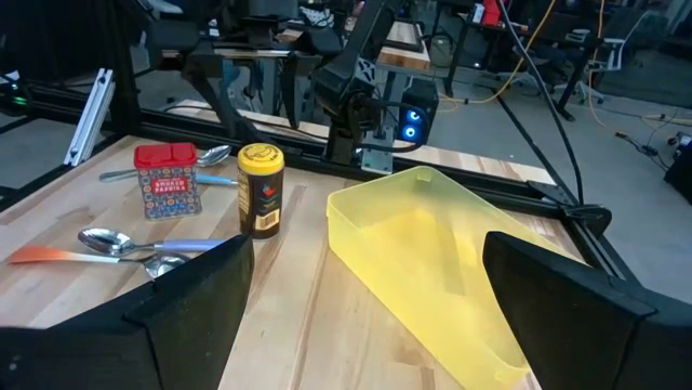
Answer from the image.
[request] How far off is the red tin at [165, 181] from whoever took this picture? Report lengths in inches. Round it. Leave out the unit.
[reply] 16
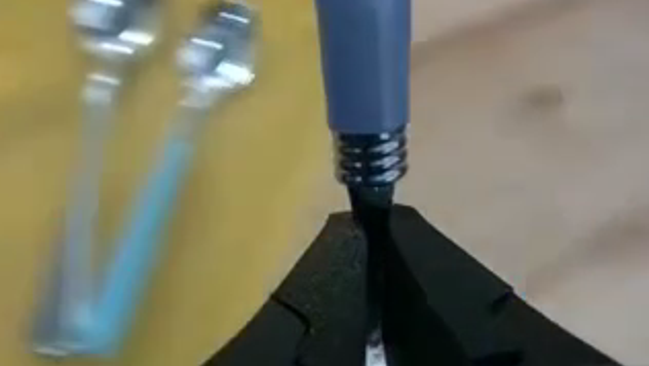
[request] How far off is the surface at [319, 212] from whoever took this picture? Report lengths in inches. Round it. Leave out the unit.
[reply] 11
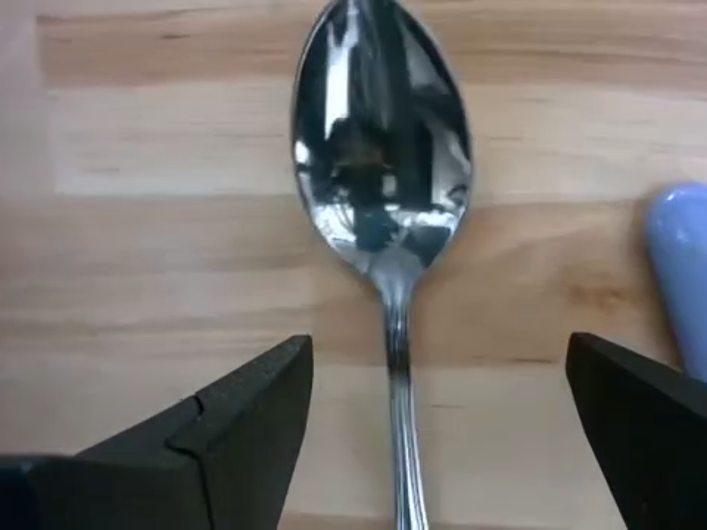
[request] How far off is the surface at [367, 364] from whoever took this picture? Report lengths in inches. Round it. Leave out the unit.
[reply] 5
